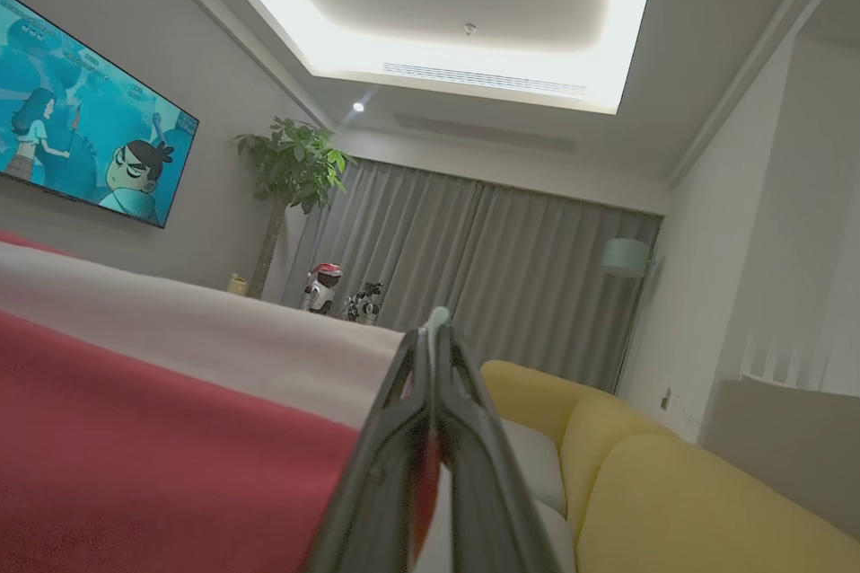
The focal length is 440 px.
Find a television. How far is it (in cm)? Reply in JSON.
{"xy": [30, 110], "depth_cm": 184.6}
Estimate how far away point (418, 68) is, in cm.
310.6
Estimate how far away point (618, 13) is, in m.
2.08
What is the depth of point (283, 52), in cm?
320.3
